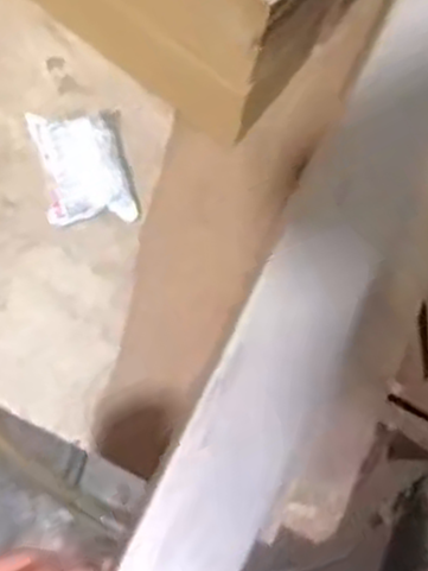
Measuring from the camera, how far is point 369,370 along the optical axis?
71.1 cm

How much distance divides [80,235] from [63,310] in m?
0.060

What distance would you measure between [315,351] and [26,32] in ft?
1.660

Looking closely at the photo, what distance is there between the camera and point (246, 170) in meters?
0.731

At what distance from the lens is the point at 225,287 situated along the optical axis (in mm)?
739

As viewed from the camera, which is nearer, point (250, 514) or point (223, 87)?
point (250, 514)

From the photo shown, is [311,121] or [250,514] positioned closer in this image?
[250,514]

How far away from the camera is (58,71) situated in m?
0.762

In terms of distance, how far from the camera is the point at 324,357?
1.207 feet

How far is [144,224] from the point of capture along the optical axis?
728 mm

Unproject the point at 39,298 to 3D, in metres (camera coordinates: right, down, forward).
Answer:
(-0.136, 0.010, 0.720)

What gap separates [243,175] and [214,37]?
12.3 cm

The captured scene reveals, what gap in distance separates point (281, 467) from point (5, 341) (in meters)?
0.399

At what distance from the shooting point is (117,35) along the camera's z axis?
2.556ft

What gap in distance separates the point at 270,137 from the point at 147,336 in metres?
0.184

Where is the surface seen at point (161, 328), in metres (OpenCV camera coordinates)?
(-0.041, 0.032, 0.731)

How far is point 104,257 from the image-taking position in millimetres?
727

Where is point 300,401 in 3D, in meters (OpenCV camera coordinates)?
(0.032, 0.043, 0.363)

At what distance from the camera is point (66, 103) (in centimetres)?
75.9

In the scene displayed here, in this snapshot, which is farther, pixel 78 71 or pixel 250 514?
pixel 78 71

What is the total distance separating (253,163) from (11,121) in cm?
20.6
